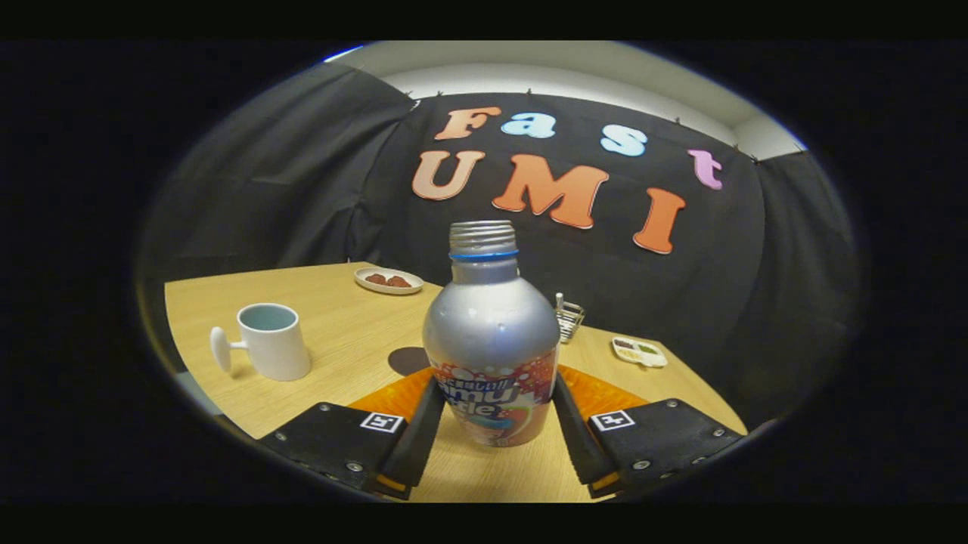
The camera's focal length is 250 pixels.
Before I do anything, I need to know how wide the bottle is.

2.4 inches

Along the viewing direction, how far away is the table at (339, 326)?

15.8 inches

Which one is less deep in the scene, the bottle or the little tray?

The bottle

